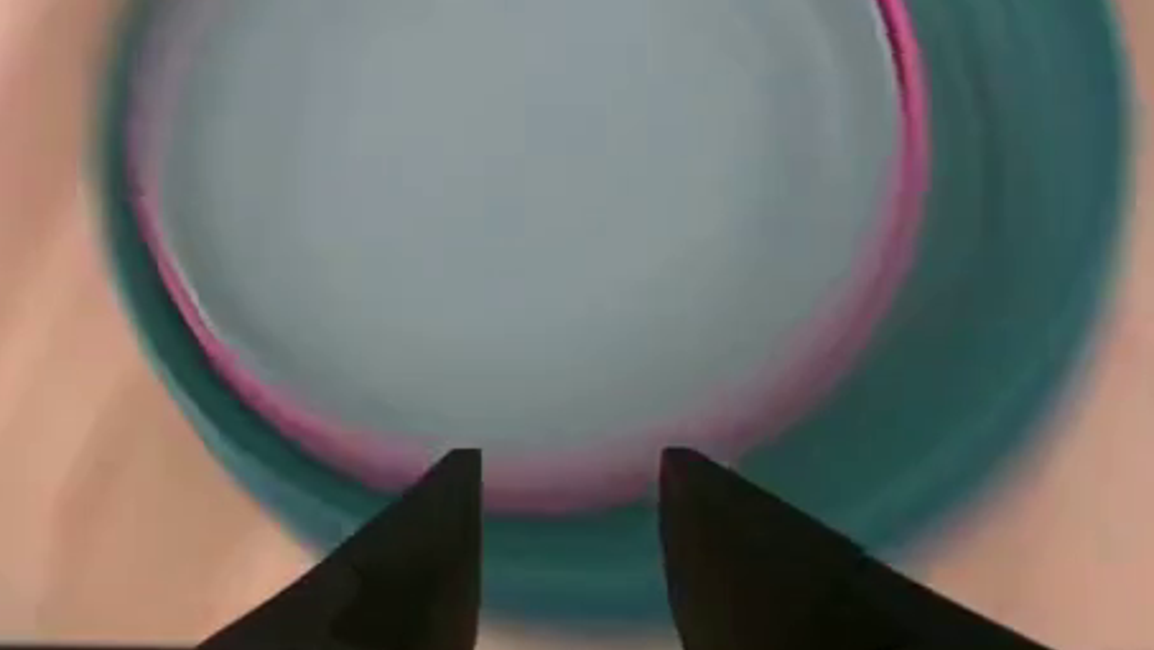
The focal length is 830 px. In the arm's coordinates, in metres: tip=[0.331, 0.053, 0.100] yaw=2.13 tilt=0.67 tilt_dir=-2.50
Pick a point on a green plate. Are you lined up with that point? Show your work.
Green plate: at (938, 406)
Going straight down, the gripper lands at: (563, 545)
Gap right in the image ≈ 0.099 m
Gap up in the image ≈ 0.034 m
Image right, in the arm's axes = (cos(yaw), sin(yaw)) = (cos(2.13), sin(2.13)) = (-0.531, 0.848)
Image up, in the arm's axes = (-sin(yaw), cos(yaw)) = (-0.848, -0.531)
Move = gap right * image right + gap up * image up = 0.099 * (-0.531, 0.848) + 0.034 * (-0.848, -0.531) = (-0.081, 0.066) m
Goal = tip + move = (0.331, 0.053) + (-0.081, 0.066) = (0.250, 0.119) m
Length of the move = sqrt((-0.081)^2 + 0.066^2) = 0.104 m
Lined up (within 0.02 m)? 0.104 >= 0.02, so no
